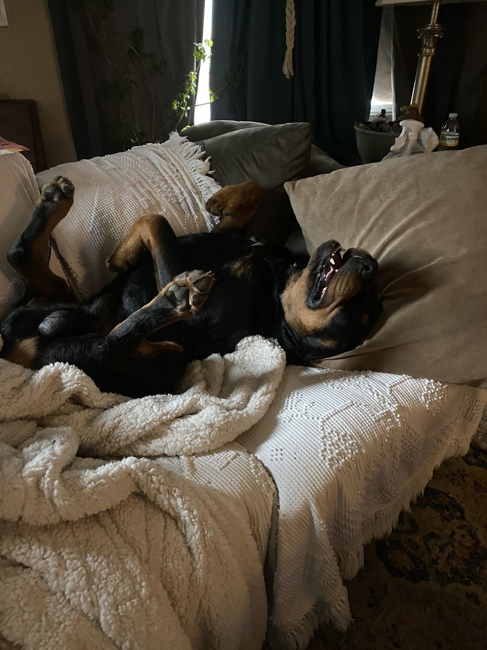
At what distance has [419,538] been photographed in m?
1.48

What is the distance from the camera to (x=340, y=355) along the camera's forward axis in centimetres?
129

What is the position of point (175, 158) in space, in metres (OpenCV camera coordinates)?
(-0.24, -0.60, 1.68)

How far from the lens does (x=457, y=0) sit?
7.67 feet

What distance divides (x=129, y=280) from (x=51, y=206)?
305 mm

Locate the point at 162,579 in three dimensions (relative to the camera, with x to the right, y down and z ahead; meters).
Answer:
(-0.15, 0.47, 0.87)

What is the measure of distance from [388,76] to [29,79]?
2.30m

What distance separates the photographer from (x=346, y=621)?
1.12 m

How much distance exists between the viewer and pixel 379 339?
124 cm

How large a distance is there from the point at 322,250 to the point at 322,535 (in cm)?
73

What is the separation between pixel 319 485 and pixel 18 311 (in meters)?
0.95

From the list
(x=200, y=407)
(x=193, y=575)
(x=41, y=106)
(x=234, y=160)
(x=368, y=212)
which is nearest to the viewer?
(x=193, y=575)

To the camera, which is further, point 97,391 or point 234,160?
point 234,160

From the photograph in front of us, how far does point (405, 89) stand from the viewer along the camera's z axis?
9.97 feet

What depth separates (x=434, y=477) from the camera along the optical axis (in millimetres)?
1660

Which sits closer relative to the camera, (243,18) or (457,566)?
(457,566)

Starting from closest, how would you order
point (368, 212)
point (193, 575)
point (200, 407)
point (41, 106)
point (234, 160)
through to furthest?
point (193, 575)
point (200, 407)
point (368, 212)
point (234, 160)
point (41, 106)

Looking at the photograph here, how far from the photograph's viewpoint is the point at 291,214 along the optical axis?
1759mm

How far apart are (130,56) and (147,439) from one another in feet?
7.84

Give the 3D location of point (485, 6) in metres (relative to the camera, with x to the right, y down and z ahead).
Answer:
(1.36, -1.79, 2.62)

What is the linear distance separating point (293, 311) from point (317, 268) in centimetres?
14

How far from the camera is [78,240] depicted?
1.48 m
